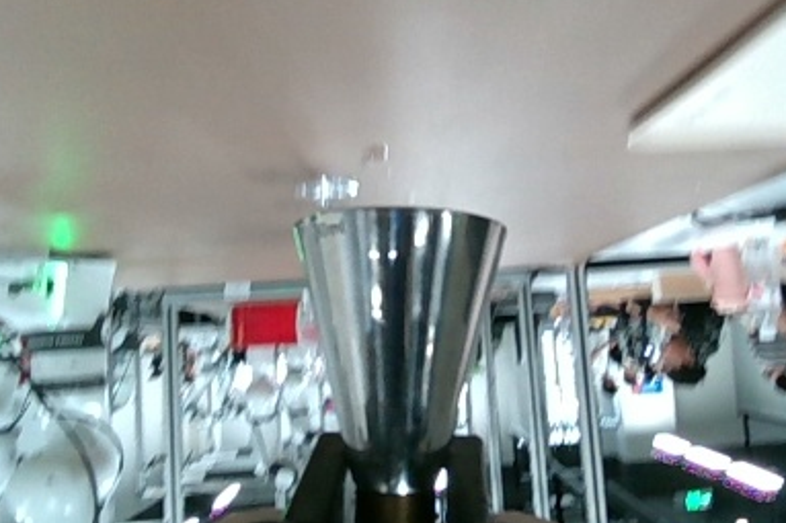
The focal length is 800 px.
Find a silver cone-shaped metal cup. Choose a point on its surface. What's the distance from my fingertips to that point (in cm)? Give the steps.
Where the fingertips would meet: pixel (397, 510), depth ≈ 16.4 cm
Silver cone-shaped metal cup: pixel (397, 273), depth ≈ 13.5 cm
Forward = object depth - fingertip depth = 13.5 - 16.4 = -2.9 cm
Right of the fingertips ≈ 0.2 cm
Down from the fingertips ≈ -5.1 cm
Distance = √(forward² + right² + down²) = √((-2.9)² + 0.2² + (-5.1)²) = 5.9 cm
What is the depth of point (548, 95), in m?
0.566
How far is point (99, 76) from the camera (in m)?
0.464
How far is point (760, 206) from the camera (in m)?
1.267
